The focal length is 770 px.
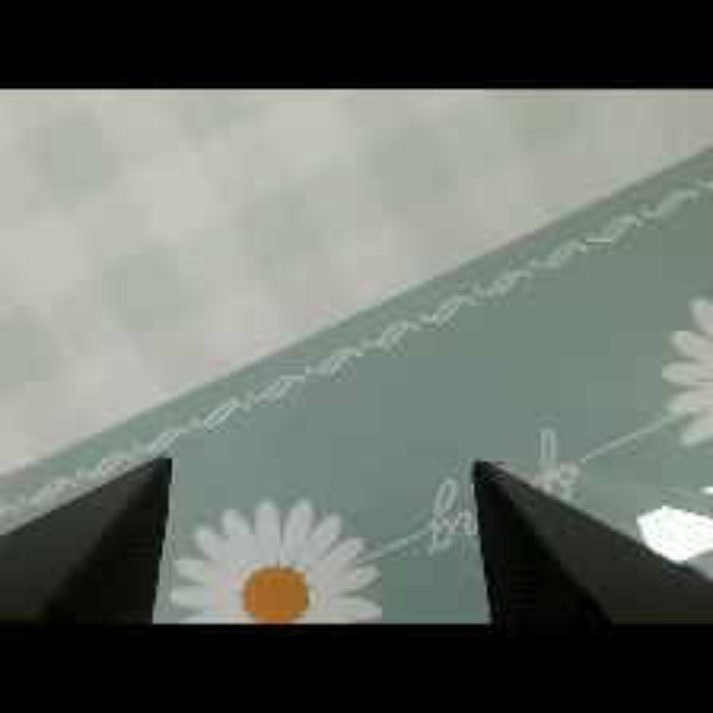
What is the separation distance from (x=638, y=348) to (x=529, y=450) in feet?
0.278

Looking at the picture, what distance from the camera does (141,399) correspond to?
0.412 metres

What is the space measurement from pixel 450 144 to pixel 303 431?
0.174m

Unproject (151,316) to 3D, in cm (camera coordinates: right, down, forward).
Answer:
(-9.6, -2.8, 40.4)

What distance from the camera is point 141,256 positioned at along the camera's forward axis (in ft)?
1.307

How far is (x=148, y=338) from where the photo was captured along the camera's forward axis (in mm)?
406

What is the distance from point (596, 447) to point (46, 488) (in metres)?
0.311

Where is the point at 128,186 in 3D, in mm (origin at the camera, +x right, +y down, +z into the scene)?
(-104, -94, 392)

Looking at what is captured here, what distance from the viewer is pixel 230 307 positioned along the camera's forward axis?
0.408 m

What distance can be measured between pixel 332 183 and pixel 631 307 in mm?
183

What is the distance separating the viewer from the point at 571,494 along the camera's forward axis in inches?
17.60

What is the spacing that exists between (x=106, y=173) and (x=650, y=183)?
0.293 meters

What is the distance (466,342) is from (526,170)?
0.098 meters

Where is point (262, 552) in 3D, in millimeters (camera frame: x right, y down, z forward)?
(-39, 104, 435)

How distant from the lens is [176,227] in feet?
1.306

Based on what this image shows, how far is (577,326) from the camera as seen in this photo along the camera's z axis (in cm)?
43.1

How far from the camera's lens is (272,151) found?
397 millimetres

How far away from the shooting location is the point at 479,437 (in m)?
0.435
